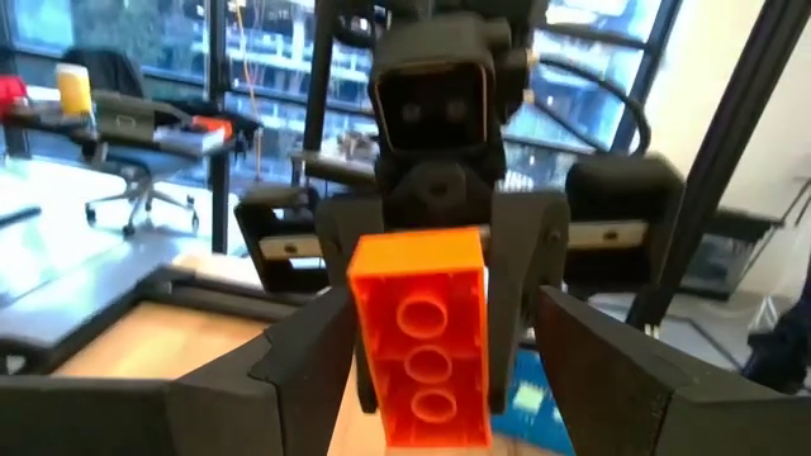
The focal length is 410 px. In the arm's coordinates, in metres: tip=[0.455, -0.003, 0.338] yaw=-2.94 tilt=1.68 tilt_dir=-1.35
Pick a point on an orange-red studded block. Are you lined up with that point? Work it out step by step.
Orange-red studded block: pixel (415, 270)
Spot straight below the gripper: (433, 364)
Error right in the picture ≈ -0.010 m
Error up in the picture ≈ -0.003 m
Picture right, in the arm's axes = (cos(yaw), sin(yaw)) = (cos(-2.94), sin(-2.94)) = (-0.980, -0.200)
Picture up, in the arm's axes = (-sin(yaw), cos(yaw)) = (0.200, -0.980)
Move = error right · picture right + error up · picture up = -0.010 · (-0.980, -0.200) + (-0.003) · (0.200, -0.980) = (0.009, 0.005) m
New position = tip + move = (0.455, -0.003) + (0.009, 0.005) = (0.464, 0.002) m
Distance to move = √(0.009² + 0.005²) = 0.010 m
Lined up (within 0.02 m)? 0.010 < 0.02, so yes
